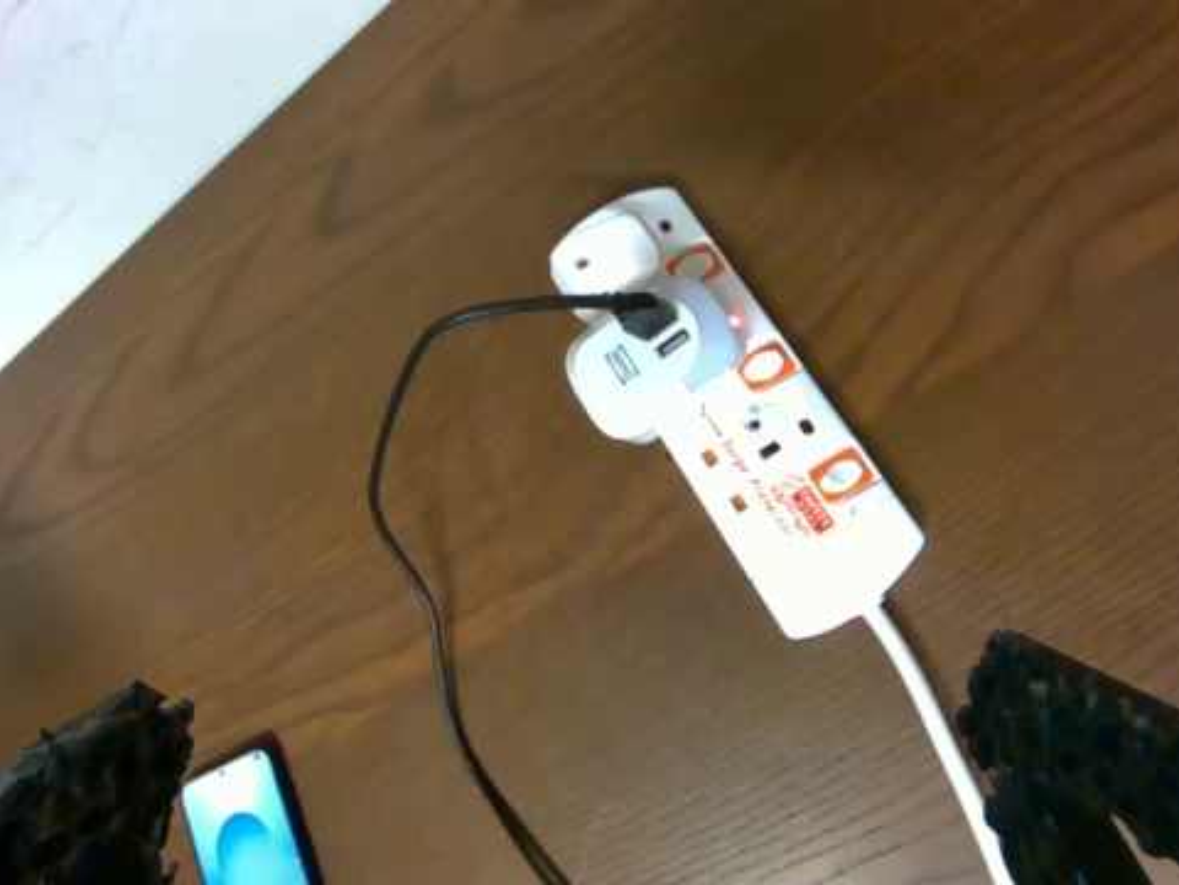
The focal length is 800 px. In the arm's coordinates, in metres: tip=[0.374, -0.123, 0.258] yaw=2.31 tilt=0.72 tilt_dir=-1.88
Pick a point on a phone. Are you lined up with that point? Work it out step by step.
Phone: pixel (239, 797)
Going straight down, the gripper lands at: (791, 629)
Gap right in the image ≈ -0.300 m
Gap up in the image ≈ -0.100 m
Image right, in the arm's axes = (cos(yaw), sin(yaw)) = (cos(2.31), sin(2.31)) = (-0.674, 0.739)
Image up, in the arm's axes = (-sin(yaw), cos(yaw)) = (-0.739, -0.674)
Move = gap right * image right + gap up * image up = -0.300 * (-0.674, 0.739) + (-0.100) * (-0.739, -0.674) = (0.276, -0.154) m
Goal = tip + move = (0.374, -0.123) + (0.276, -0.154) = (0.650, -0.277) m
Distance to move = sqrt(0.276^2 + (-0.154)^2) = 0.316 m
Lined up (within 0.02 m)? 0.316 >= 0.02, so no
